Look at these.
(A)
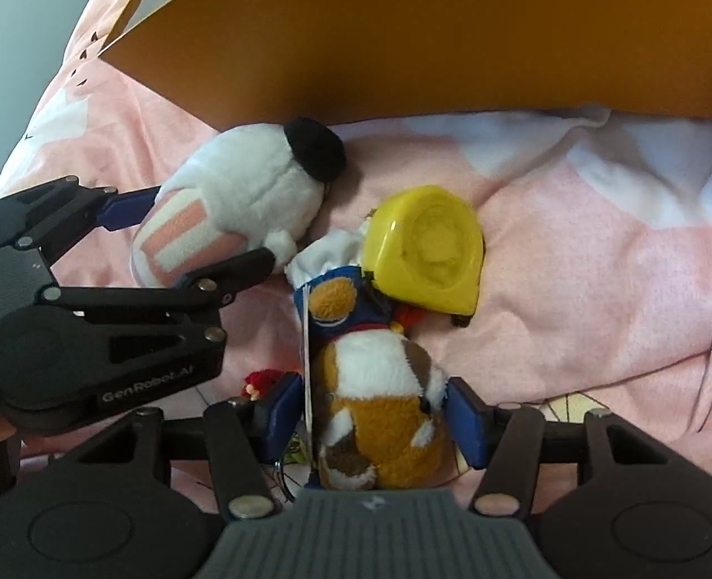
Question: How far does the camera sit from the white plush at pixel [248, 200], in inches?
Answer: The depth is 6.9 inches.

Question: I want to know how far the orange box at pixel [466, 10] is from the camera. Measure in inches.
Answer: 4.8 inches.

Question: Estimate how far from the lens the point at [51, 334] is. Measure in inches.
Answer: It's 4.2 inches away.

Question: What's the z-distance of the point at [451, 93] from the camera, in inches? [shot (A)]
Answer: Looks like 6.9 inches.

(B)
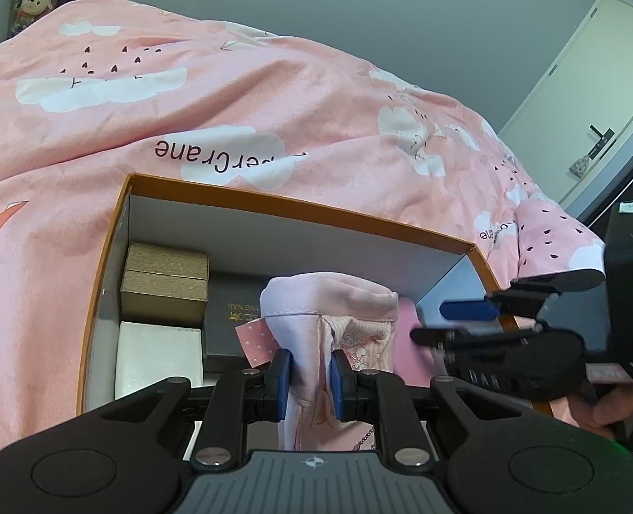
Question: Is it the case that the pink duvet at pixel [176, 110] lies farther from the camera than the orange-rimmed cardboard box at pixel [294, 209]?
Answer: Yes

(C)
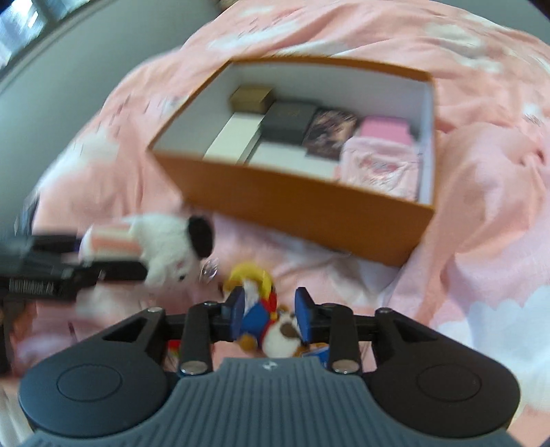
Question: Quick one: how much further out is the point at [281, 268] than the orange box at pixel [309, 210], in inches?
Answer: by 1.9 inches

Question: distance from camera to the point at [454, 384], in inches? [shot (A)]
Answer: The depth is 4.8 inches.

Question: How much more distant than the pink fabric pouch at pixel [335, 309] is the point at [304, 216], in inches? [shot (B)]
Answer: Just about 3.5 inches.

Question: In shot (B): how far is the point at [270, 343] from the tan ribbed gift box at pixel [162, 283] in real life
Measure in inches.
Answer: Roughly 4.0 inches in a straight line.

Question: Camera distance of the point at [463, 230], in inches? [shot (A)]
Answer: 6.4 inches.

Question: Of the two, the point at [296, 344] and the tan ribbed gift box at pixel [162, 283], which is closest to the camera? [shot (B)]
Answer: It looks like the point at [296, 344] is nearer.

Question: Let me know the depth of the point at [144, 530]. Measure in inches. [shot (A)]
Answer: I'd estimate 1.8 inches.

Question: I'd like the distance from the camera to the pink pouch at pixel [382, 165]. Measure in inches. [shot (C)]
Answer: Around 10.1 inches.

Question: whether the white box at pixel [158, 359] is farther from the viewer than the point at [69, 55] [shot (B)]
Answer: No

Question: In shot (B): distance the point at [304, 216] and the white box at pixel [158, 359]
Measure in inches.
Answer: Somewhere around 5.5 inches.

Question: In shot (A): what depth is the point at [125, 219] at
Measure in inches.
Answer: Roughly 7.3 inches.

